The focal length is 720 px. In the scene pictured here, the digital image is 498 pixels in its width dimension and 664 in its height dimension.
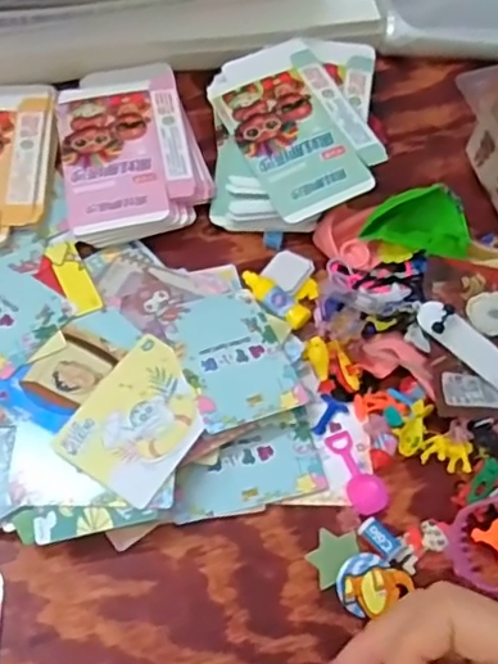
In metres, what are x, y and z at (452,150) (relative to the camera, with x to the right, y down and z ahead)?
(0.145, -0.129, 0.517)

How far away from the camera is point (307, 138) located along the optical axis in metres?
0.476

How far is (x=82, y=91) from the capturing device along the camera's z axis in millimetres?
517

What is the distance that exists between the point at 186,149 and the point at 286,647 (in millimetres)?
311

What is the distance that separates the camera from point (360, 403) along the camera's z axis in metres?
0.425

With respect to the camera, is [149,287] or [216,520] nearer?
[216,520]

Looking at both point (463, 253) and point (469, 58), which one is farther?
point (469, 58)

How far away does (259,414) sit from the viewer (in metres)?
0.401

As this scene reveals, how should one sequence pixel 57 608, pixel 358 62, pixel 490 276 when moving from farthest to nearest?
pixel 358 62 > pixel 490 276 > pixel 57 608

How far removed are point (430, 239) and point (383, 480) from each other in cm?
14.6

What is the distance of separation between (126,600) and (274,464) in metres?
0.106

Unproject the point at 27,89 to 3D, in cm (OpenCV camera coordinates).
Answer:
(-16.0, -17.5, 51.9)

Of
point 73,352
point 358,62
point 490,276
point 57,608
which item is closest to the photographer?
point 57,608

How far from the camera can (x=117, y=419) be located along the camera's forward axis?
0.388m

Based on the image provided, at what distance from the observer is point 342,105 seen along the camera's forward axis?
48.9 centimetres

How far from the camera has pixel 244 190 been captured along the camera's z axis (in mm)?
466

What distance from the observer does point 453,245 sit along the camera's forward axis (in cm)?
43.8

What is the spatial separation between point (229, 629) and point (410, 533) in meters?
0.108

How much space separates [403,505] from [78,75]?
37.2cm

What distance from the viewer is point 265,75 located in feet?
1.657

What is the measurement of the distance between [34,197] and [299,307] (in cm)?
18.7

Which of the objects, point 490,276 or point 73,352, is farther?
point 490,276

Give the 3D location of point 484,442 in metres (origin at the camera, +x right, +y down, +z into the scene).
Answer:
(0.134, 0.063, 0.412)
